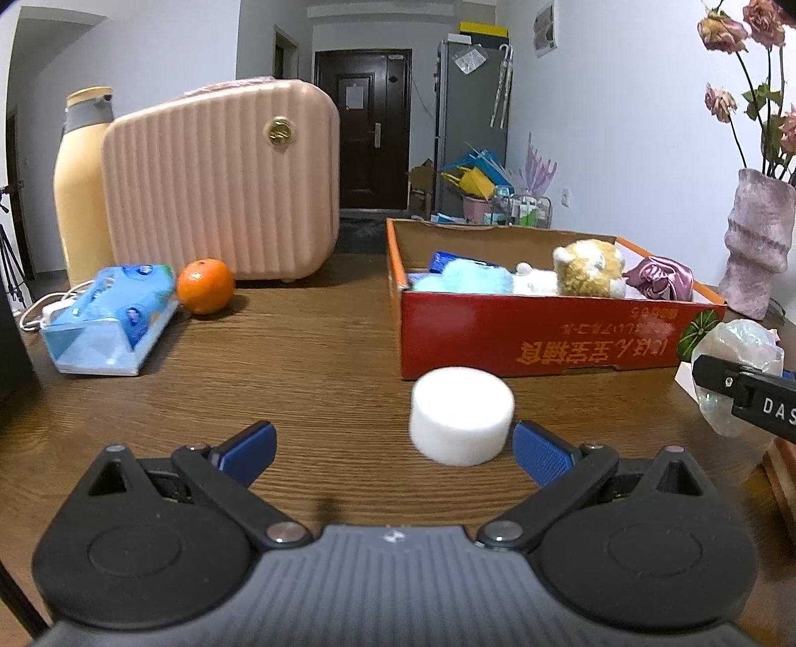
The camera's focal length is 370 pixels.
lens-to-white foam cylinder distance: 19 cm
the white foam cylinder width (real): 6 cm
